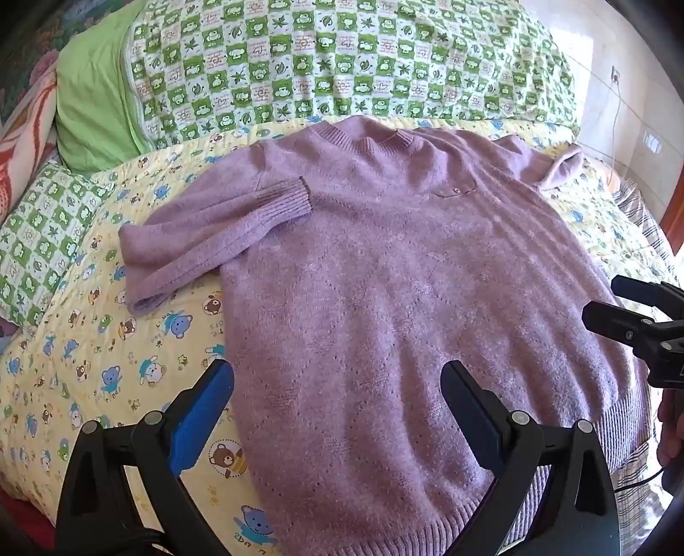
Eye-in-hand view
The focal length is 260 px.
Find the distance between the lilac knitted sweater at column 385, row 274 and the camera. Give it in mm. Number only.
250
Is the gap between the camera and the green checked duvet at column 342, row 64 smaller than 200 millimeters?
no
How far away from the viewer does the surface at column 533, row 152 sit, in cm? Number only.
37.6
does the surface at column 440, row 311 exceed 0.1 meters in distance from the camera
yes
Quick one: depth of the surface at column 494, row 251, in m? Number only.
0.255
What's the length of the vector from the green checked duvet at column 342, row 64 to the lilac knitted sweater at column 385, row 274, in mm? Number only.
396
